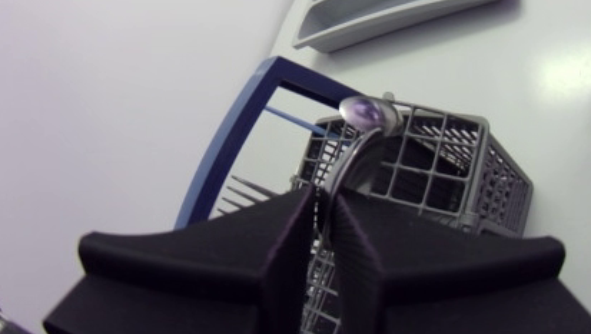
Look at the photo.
The z-distance from the camera to the spoon at (364, 108) is 15.7cm.
Along the optical axis, pixel (409, 53) is offset behind pixel (378, 224) by 30.0cm.
The nearer to the camera, of pixel (534, 169) and pixel (149, 175), is pixel (534, 169).
Seen from the camera, pixel (268, 225) lies at a depth of 6.8cm.
From the viewpoint of this photo, pixel (545, 198) is 19.5cm away.
From the viewpoint of this photo, pixel (299, 29) is 50.7cm away.
